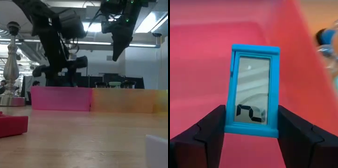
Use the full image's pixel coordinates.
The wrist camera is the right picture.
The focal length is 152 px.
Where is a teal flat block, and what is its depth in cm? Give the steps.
Position in the image: (253, 91)
Edges: (251, 134), (258, 45)
Apparent size = √((258 - 251)² + (134 - 45)²) = 89 px
Actual size ≈ 5.9 cm
Distance = focal length × actual size / apparent size = 152 × 5.9 / 89 = 10.1 cm
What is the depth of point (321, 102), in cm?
14.4
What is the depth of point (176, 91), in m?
0.175
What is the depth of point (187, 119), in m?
0.167
